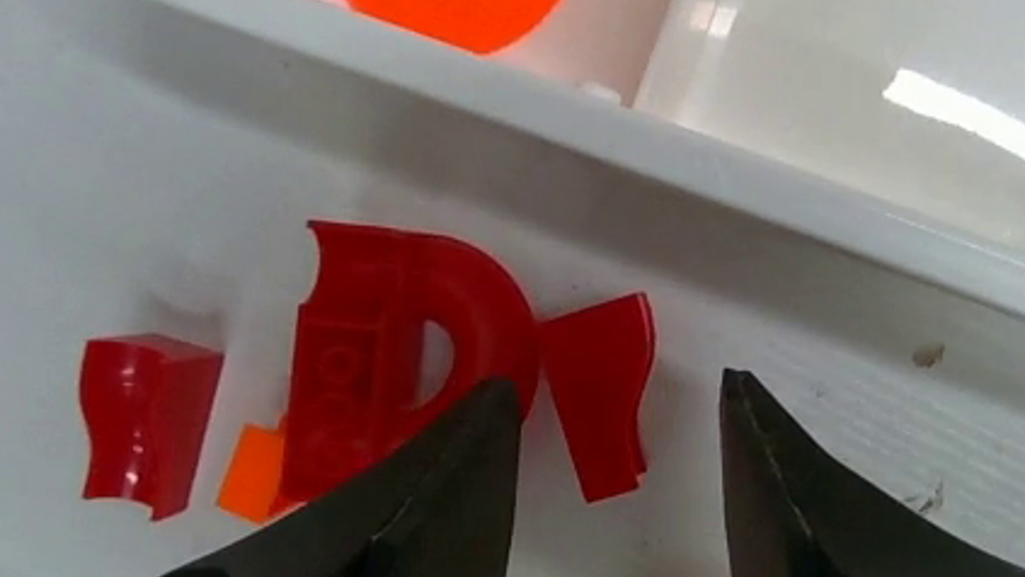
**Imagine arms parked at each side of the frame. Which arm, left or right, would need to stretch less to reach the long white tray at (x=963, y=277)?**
Right

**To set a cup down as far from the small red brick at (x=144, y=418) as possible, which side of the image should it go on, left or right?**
Right

